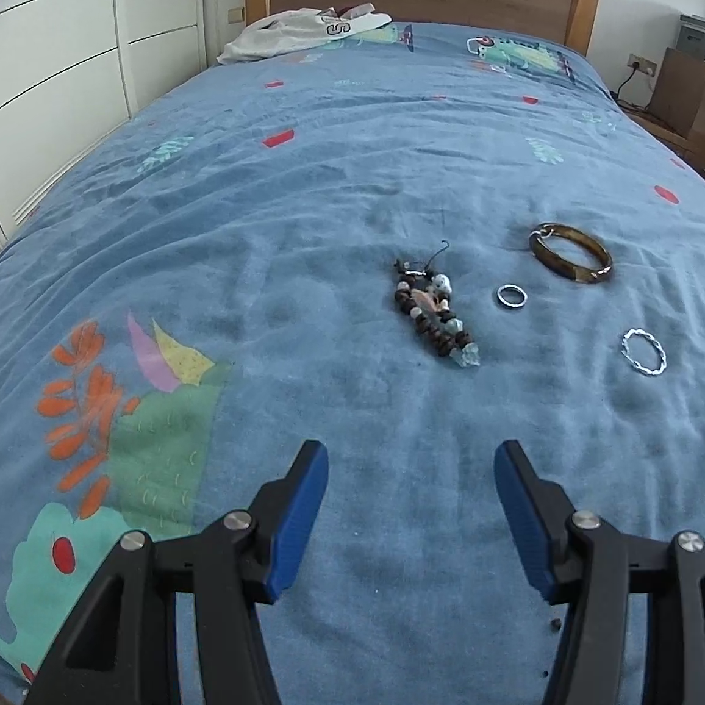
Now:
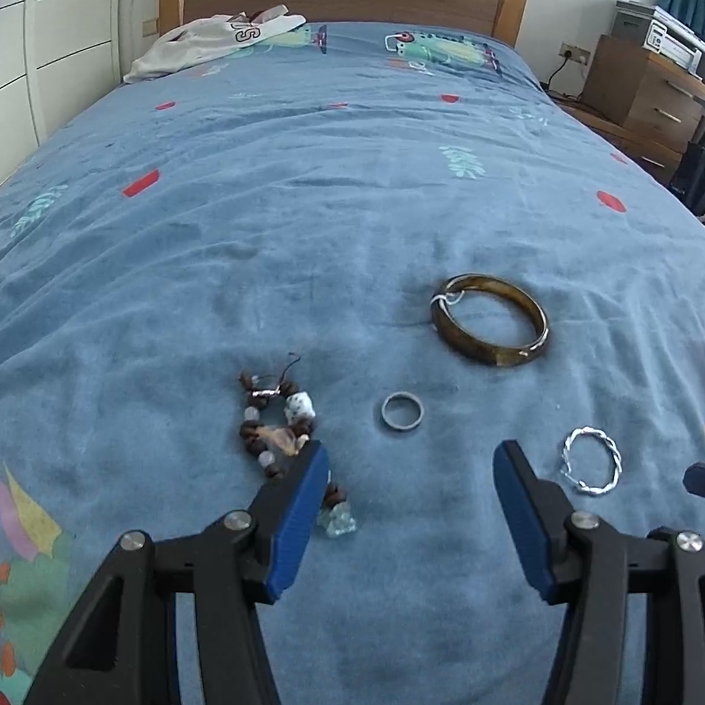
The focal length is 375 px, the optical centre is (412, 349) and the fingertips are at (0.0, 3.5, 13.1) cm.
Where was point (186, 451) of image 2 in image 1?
[349, 307]
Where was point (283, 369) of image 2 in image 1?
[427, 261]
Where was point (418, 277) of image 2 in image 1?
[518, 221]
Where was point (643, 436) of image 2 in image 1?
[681, 344]
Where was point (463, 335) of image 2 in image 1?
[553, 255]
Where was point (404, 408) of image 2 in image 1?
[513, 295]
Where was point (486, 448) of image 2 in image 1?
[571, 325]
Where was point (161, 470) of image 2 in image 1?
[327, 317]
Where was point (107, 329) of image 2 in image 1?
[274, 227]
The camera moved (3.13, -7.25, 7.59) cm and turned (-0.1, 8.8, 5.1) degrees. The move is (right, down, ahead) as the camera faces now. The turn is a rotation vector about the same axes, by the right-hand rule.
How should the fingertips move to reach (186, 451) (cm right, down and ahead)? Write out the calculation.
Match in image 1: (349, 307)
Lens distortion: too large to triangulate
Depth ≈ 15.4 cm
Right of the camera ≈ -11.0 cm
Down from the camera ≈ 5.0 cm
From the fingertips = (right, down, depth) − fingertips = (-11.0, 5.0, 15.4) − (0.0, 3.5, 13.1) = (-11.0, 1.5, 2.3) cm
Between the fingers? no
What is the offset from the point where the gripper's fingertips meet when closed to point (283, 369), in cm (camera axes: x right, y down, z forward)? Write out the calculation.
Match in image 1: (427, 261)
Lens distortion: small
Corrected for the turn = (427, 261) rotated by (0.1, -8.8, -5.1) degrees = (361, 261)
Parallax in y = 261 − 369 = -108 px
Pixels from centre = 261 − 349 = -88 px
Depth = (focal length × move down − pixels from centre × move ahead) / parallax = (375 × (-7.25) − (-88) × 7.59) / (-108) = (-2718.75 − (-667.92)) / (-108) = -2050.83 / (-108) = 19.0 cm
Right of the camera ≈ -6.8 cm
Down from the camera ≈ 1.1 cm
From the fingertips = (right, down, depth) − fingertips = (-6.8, 1.1, 19.0) − (0.0, 3.5, 13.1) = (-6.8, -2.4, 5.9) cm
Between the fingers? no
